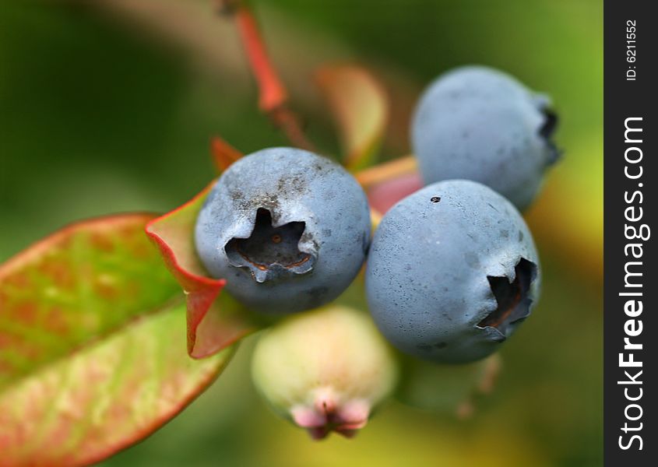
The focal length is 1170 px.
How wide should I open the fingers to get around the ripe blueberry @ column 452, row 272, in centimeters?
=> 1.5 centimetres
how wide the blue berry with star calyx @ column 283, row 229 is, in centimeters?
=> 1.4 centimetres
